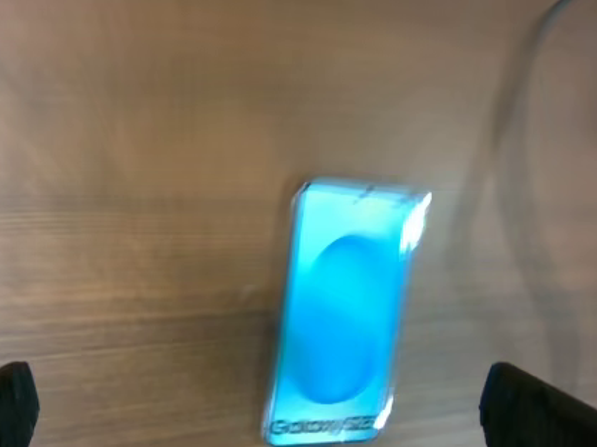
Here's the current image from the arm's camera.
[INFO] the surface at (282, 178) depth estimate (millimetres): 240
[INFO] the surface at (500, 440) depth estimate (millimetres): 92
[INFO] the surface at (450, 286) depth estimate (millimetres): 292
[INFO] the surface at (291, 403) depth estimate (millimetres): 251
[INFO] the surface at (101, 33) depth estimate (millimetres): 198
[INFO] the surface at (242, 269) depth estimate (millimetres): 238
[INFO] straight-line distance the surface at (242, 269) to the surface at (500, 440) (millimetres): 162
